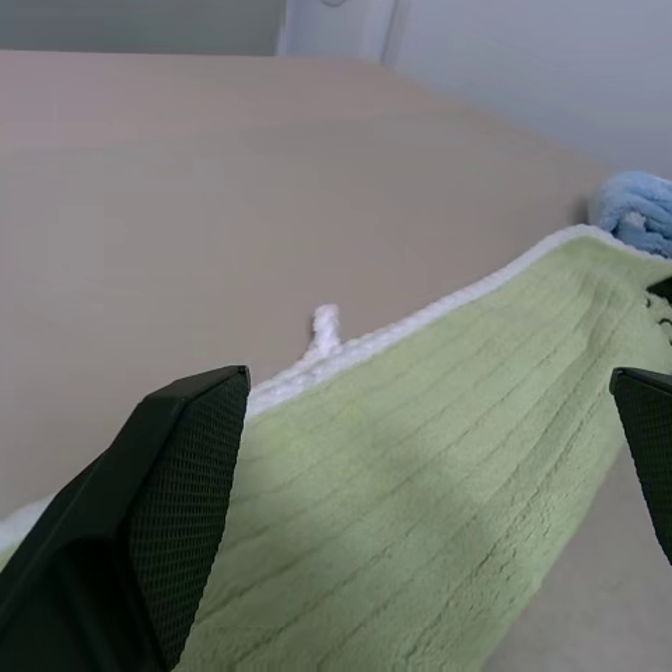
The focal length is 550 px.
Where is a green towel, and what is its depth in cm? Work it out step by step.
Pixel: (410, 496)
Edge pixels: (305, 393), (561, 549)
Span in the image = √((561 − 305)² + (549 − 393)²) = 300 px
Actual span ≈ 9.7 cm
Distance from the camera = focal length × actual span ÷ span in the image = 550 × 9.7 ÷ 300 = 17.8 cm
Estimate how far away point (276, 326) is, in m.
0.221
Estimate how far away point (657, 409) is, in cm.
8.9
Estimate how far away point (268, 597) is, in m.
0.135
